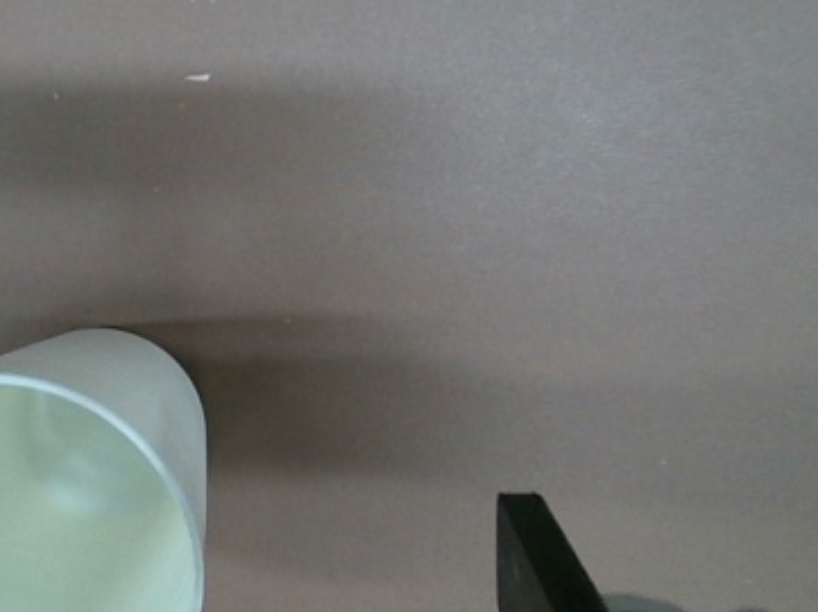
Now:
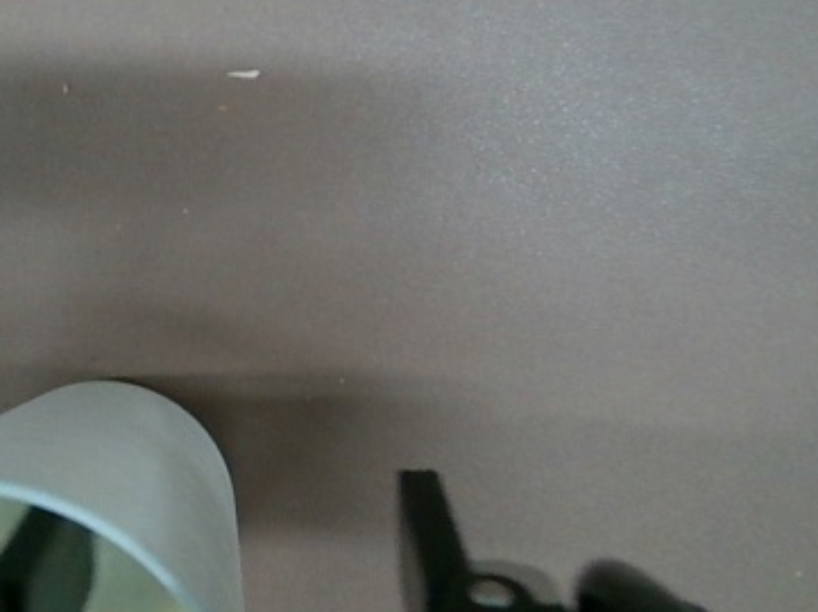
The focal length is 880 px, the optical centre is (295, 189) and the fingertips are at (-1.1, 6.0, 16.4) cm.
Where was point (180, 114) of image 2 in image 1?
[148, 112]
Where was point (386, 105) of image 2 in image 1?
[312, 97]
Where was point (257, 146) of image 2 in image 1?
[211, 134]
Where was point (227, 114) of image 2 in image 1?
[186, 110]
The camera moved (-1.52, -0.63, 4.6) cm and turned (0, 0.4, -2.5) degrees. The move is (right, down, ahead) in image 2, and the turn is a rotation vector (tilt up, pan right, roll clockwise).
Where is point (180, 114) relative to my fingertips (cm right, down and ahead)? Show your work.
Match in image 1: (148, 112)
Lens distortion: small
With the camera's turn undone = (148, 112) rotated by (0, -0.4, 2.5) degrees = (145, 105)
Shift in x = 145 - 180 = -35 px
Pixels from centre = 145 - 295 = -150 px
Depth = (focal length × move right - pixels from centre × move ahead) / shift = (880 × (-1.52) - (-150) × 4.6) / (-35) = (-1337.6 - (-690)) / (-35) = -647.6 / (-35) = 18.5 cm
Right of the camera = (x - centre x) × depth / focal length = (180 - 295) × 18.5 / 880 = -2.4 cm
Down from the camera = (y - centre y) × depth / focal length = (114 - 189) × 18.5 / 880 = -1.6 cm
From the fingertips = (right, down, depth) - fingertips = (-2.4, -1.6, 18.5) - (-1.1, 6.0, 16.4) = (-1.3, -7.6, 2.1) cm
Between the fingers? no
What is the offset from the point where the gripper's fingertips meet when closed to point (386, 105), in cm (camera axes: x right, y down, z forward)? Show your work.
Match in image 1: (312, 97)
Lens distortion: small
With the camera's turn undone = (312, 97) rotated by (0, -0.4, 2.5) degrees = (310, 98)
Shift in x = 310 - 386 = -76 px
Pixels from centre = 310 - 295 = 15 px
Depth = (focal length × move right - pixels from centre × move ahead) / shift = (880 × (-1.52) - 15 × 4.6) / (-76) = (-1337.6 - 69) / (-76) = -1406.6 / (-76) = 18.5 cm
Right of the camera = (x - centre x) × depth / focal length = (386 - 295) × 18.5 / 880 = 1.9 cm
Down from the camera = (y - centre y) × depth / focal length = (105 - 189) × 18.5 / 880 = -1.8 cm
From the fingertips = (right, down, depth) - fingertips = (1.9, -1.8, 18.5) - (-1.1, 6.0, 16.4) = (3.0, -7.8, 2.1) cm
Between the fingers? no
